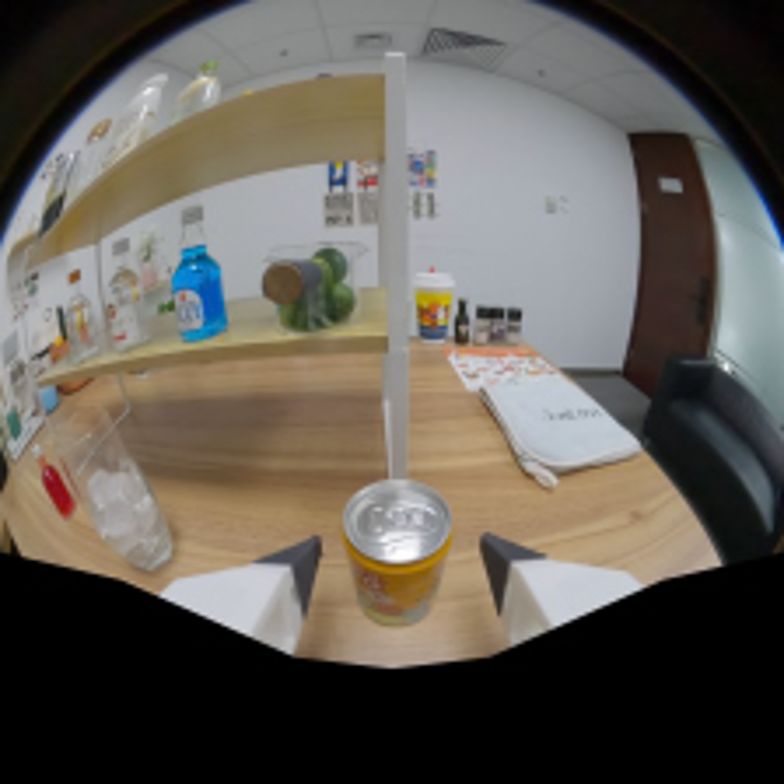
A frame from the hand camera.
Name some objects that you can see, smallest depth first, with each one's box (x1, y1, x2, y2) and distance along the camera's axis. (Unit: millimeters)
- yellow beverage can: [343, 480, 452, 626], 126 mm
- clear container of limes: [262, 242, 368, 332], 156 mm
- clear glass bottle: [172, 206, 228, 343], 165 mm
- wooden shelf: [38, 287, 388, 385], 195 mm
- white fabric pouch: [480, 374, 640, 486], 333 mm
- spice jar: [472, 304, 490, 346], 632 mm
- spice jar: [490, 308, 508, 343], 632 mm

